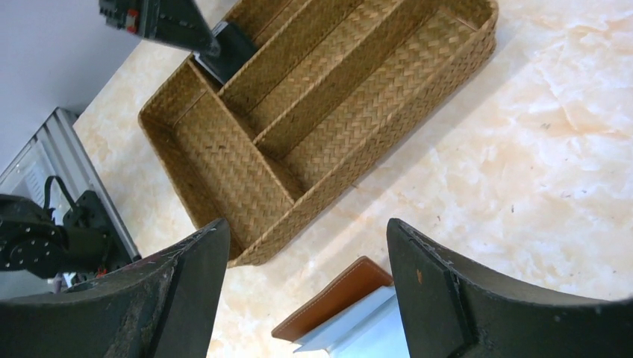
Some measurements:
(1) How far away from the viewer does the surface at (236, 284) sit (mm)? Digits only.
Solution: 378
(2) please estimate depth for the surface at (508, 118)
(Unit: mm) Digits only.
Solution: 306
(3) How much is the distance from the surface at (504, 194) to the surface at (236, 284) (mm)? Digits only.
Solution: 300
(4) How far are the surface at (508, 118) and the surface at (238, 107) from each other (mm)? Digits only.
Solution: 298
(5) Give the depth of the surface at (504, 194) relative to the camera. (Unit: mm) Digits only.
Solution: 294
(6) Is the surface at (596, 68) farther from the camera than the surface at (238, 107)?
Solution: No
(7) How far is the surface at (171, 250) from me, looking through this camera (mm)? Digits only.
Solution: 102
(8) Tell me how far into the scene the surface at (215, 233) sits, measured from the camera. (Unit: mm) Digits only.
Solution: 125
